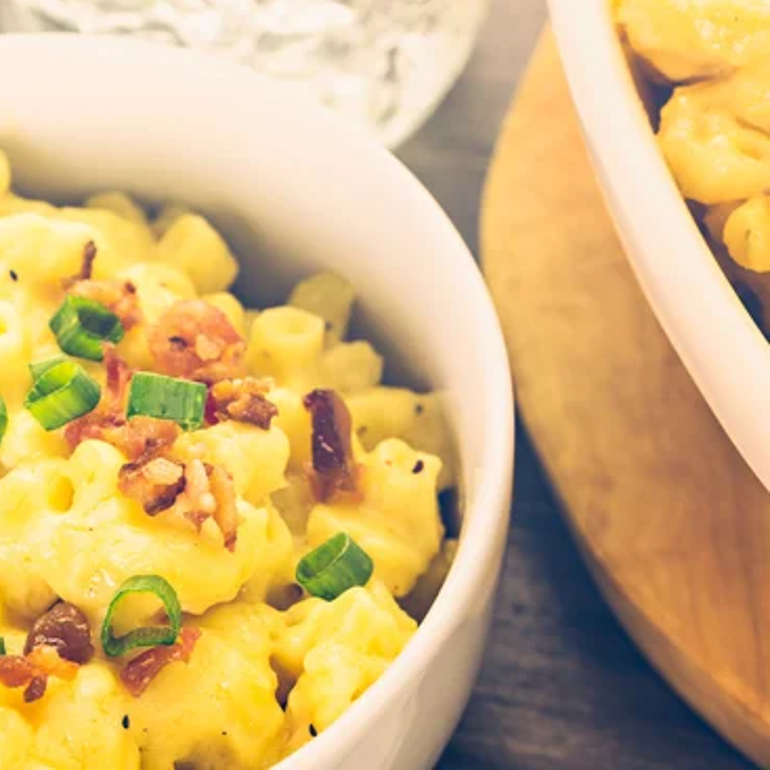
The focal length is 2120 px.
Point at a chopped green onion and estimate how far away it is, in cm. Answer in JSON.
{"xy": [141, 632], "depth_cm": 25.1}
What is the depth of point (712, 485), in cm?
29.0
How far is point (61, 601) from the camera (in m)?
0.258
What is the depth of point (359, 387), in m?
0.292
